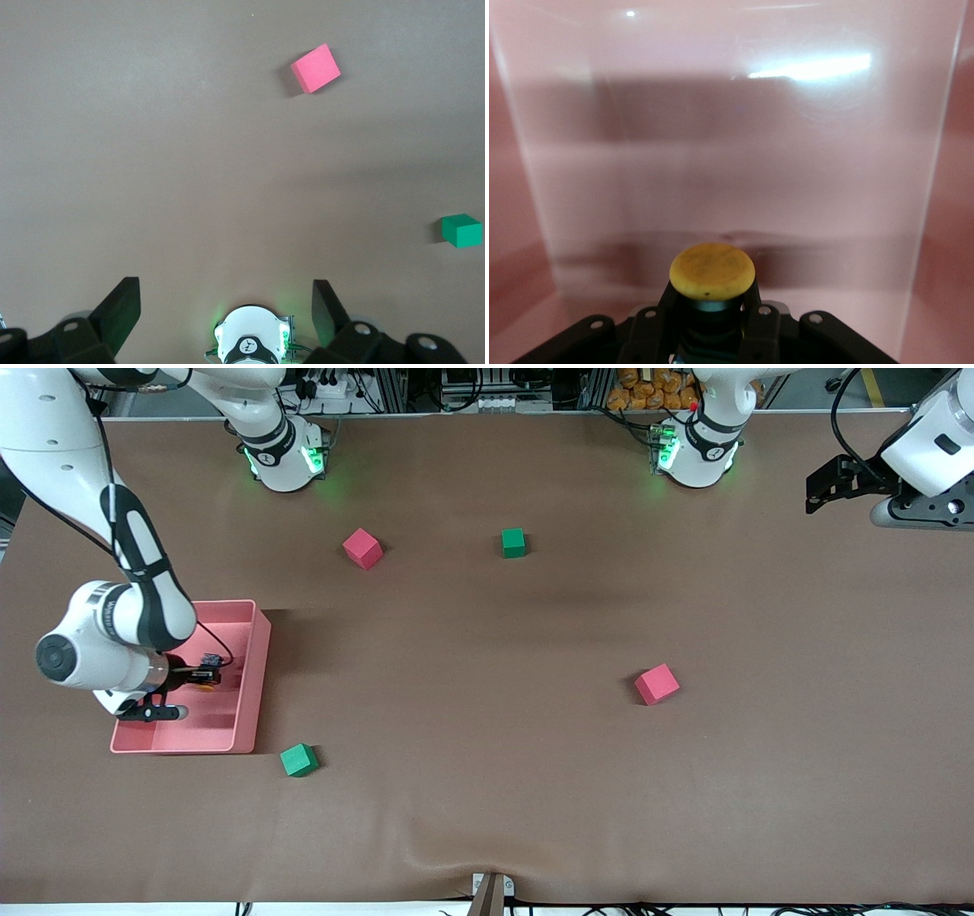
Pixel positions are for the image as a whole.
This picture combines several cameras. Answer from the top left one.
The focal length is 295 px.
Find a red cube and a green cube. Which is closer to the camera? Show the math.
Red cube: at (316, 67), depth ≈ 50.2 cm
Green cube: at (461, 230), depth ≈ 59.7 cm
Comparison: 50.2 < 59.7
Closer: red cube
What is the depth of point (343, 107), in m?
0.577
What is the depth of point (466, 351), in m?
0.750
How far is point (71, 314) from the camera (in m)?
0.755
